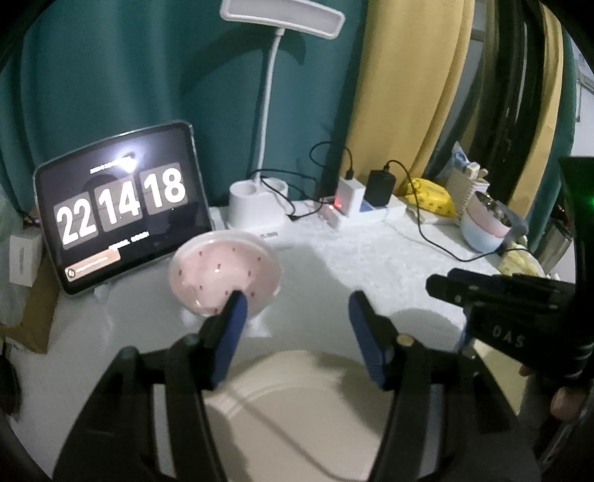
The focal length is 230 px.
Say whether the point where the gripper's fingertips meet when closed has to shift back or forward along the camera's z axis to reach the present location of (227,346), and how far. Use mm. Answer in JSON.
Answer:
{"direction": "back", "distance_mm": 46}

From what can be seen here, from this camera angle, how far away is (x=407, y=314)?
0.269m

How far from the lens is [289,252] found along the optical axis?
33.6 cm

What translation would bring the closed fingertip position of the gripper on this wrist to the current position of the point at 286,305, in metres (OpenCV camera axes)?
(-0.010, 0.044, 0.133)

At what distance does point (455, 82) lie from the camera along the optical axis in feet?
0.953

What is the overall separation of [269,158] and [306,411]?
345mm

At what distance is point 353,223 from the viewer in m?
0.403

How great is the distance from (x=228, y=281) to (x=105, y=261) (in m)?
0.171

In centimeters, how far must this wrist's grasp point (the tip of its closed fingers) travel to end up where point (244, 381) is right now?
9.6

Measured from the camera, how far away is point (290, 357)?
171 millimetres

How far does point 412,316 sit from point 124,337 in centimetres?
35.8

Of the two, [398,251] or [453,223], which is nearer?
[398,251]

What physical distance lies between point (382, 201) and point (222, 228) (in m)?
0.301

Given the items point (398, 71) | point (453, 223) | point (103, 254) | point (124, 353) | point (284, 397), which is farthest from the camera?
point (453, 223)

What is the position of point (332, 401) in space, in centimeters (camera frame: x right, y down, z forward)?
(3.4, 14.8, 16.8)

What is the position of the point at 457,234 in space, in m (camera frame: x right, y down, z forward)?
(0.378, -0.012, 0.434)

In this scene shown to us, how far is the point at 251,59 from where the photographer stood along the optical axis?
22.5 cm

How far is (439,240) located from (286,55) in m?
0.439

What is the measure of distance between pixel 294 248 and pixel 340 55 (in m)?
0.336

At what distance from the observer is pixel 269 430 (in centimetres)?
14.7

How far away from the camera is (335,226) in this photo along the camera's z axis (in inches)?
15.45

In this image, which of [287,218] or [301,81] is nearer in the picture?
[301,81]

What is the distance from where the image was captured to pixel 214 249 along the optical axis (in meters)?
0.266

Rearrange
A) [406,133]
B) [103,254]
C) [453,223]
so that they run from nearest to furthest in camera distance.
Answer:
[103,254] < [406,133] < [453,223]

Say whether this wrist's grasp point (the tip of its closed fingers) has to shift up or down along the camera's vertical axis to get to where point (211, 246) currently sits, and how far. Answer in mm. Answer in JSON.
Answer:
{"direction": "up", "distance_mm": 27}

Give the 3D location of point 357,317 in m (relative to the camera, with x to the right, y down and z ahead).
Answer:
(0.030, 0.038, 0.103)

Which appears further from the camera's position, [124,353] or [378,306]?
[378,306]
